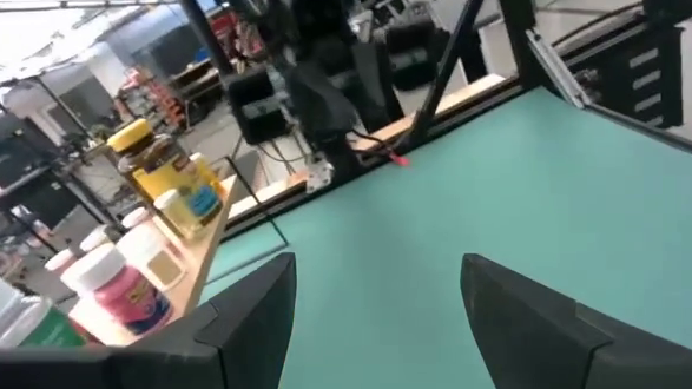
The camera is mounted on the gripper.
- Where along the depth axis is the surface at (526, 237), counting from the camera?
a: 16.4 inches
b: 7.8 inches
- a
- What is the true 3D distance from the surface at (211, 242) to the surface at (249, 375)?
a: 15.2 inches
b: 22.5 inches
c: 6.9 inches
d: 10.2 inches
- a
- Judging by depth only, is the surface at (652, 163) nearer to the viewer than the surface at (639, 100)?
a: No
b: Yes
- b
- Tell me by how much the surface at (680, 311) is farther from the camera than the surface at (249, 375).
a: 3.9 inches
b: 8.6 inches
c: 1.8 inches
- b
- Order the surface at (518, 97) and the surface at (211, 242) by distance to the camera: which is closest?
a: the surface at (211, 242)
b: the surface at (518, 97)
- a
